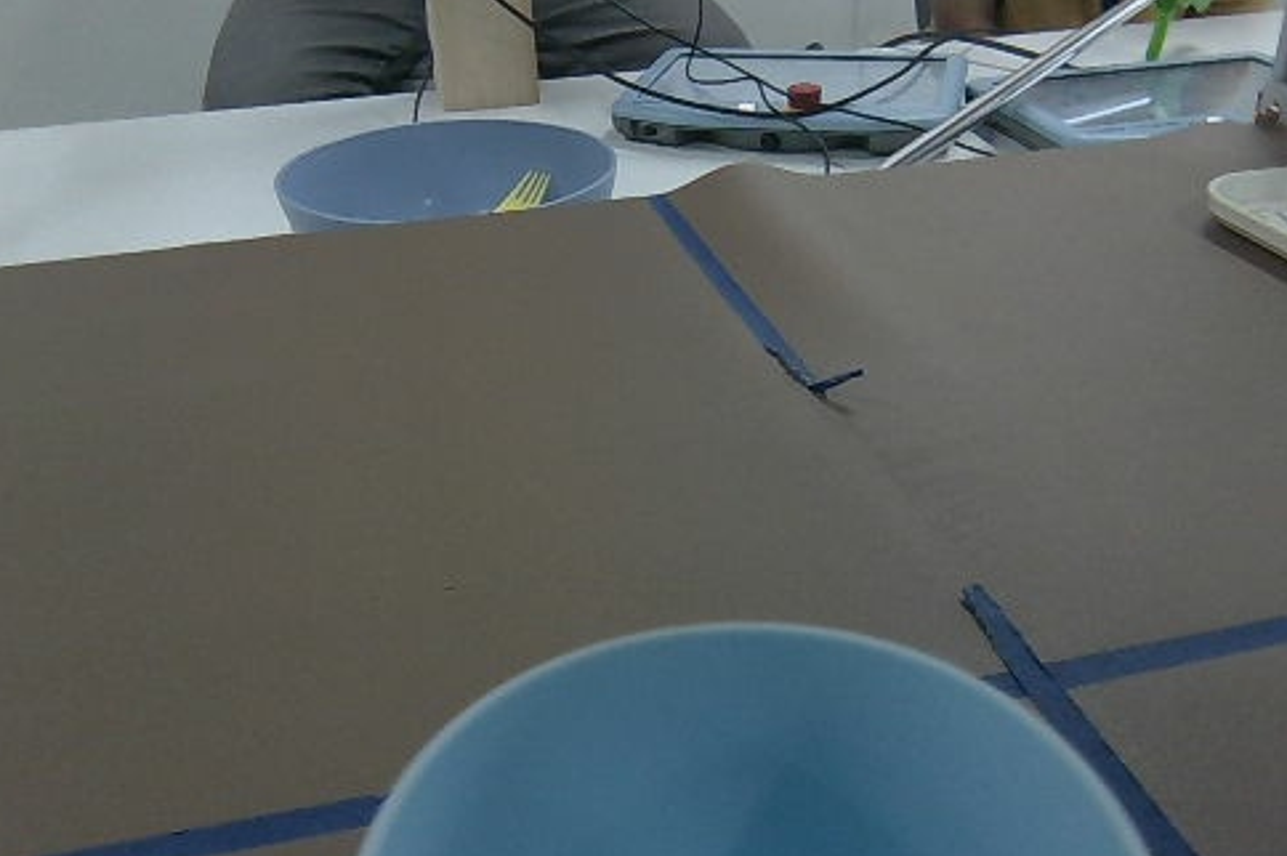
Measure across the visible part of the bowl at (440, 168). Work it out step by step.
Physical span ~ 19.5 cm
Opposite edges: (275, 188), (610, 150)
Span in pixels = sqrt((610 - 275)**2 + (188 - 150)**2) = 337 px
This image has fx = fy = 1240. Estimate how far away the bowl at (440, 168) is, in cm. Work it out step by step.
Depth = focal length * physical span / span in pixels = 1240 * 19.5 / 337 = 71.8 cm
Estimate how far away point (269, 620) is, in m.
0.350
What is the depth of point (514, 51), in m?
1.152
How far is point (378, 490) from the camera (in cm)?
40.9
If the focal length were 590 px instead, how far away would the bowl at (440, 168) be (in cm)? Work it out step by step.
Depth = focal length * physical span / span in pixels = 590 * 19.5 / 337 = 34.1 cm
